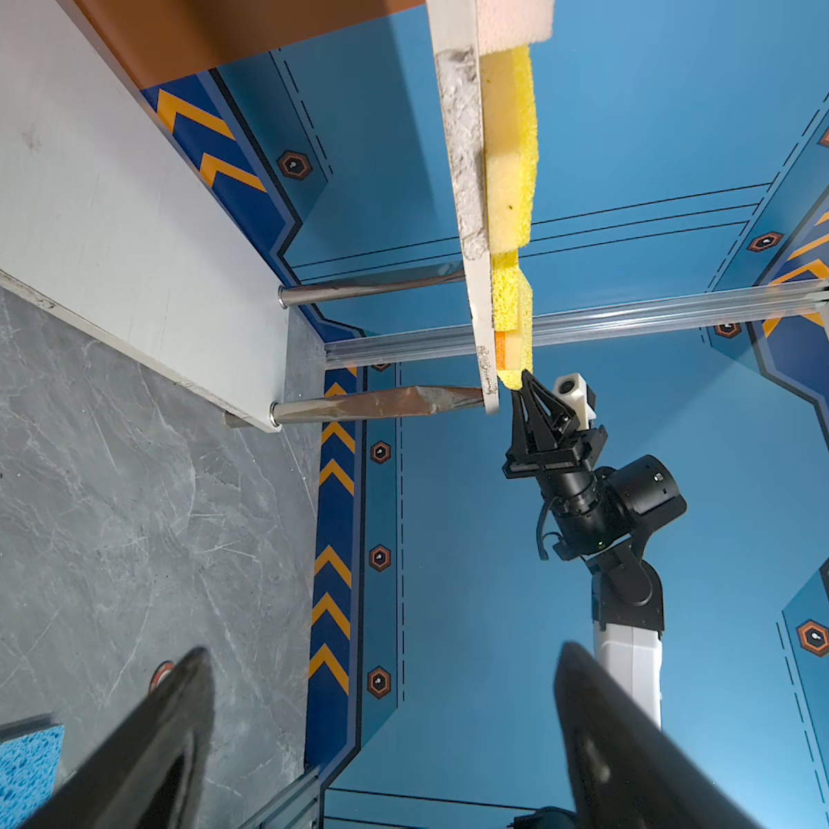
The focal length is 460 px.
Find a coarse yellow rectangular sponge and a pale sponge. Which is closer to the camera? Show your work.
Coarse yellow rectangular sponge: pixel (507, 67), depth ~ 19.1 cm
Pale sponge: pixel (511, 291), depth ~ 29.4 cm
Compare the depths: 19.1 < 29.4
Closer to the camera: coarse yellow rectangular sponge
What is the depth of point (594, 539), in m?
0.49
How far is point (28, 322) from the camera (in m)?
0.36
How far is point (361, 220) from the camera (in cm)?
71.2
